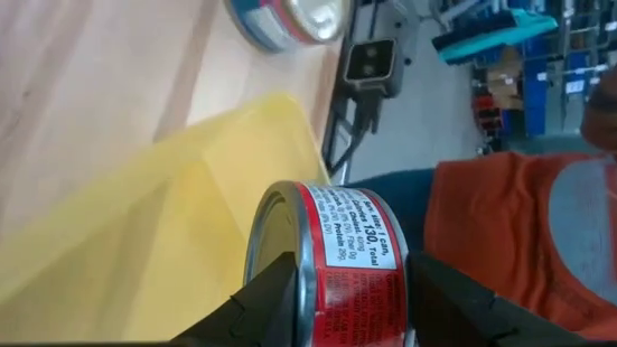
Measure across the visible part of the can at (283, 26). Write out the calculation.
Real span ~ 7.3 cm
Opposite edges: (237, 26), (345, 26)
Span in the image = 345 - 237 = 108 px
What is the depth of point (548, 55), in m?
4.026
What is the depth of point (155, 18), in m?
0.172
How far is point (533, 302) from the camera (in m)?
0.514
